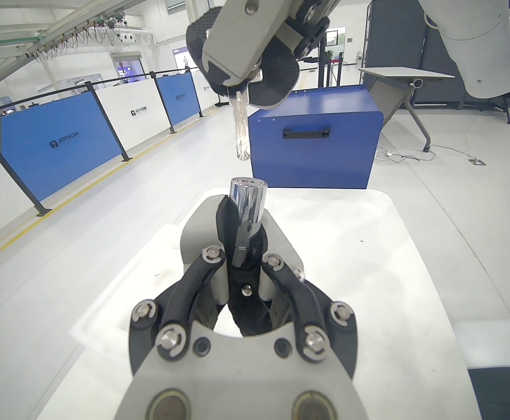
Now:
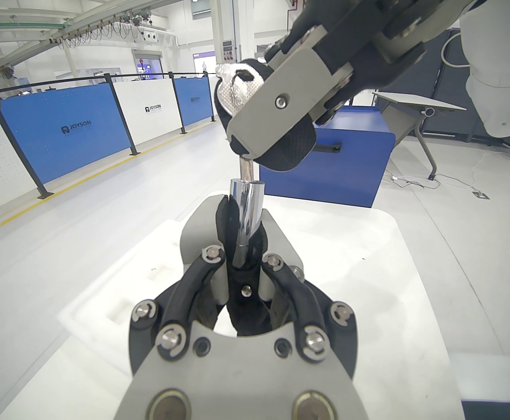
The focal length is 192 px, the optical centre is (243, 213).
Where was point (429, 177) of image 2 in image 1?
[424, 149]
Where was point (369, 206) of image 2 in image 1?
[364, 187]
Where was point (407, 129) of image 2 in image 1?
[397, 104]
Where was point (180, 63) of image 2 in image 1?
[161, 60]
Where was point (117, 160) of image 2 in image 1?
[110, 167]
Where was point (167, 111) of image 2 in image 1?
[153, 113]
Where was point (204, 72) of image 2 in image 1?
[186, 67]
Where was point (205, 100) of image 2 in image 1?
[191, 96]
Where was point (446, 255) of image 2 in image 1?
[447, 226]
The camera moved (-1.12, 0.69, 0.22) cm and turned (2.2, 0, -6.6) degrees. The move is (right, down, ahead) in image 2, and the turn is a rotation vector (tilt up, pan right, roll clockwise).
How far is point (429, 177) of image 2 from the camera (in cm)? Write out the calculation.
In image 1: (424, 149)
Lens distortion: too large to triangulate
Depth by eye ≈ 201.8 cm
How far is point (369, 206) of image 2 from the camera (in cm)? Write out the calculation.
In image 1: (364, 187)
Lens distortion: small
Without the rotation = (364, 187) rotated by (-2.2, 0, 6.6) degrees = (365, 208)
Shift in x = 365 − 369 = -4 px, too small to triangulate
Depth by eye ≈ 62.3 cm
